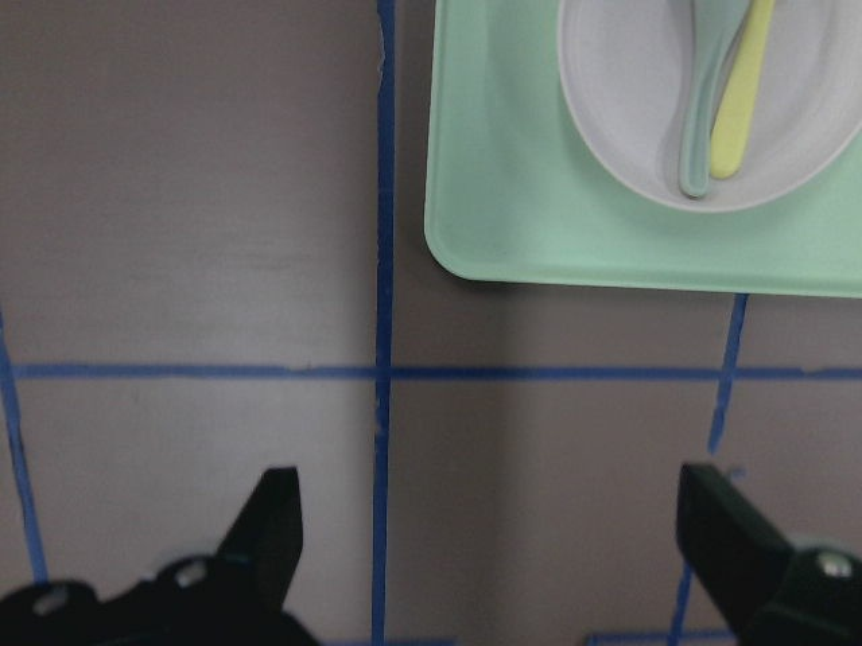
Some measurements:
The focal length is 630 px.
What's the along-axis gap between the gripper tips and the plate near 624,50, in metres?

0.234 m

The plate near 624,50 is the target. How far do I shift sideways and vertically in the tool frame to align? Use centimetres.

8.6 cm to the right, 14.7 cm up

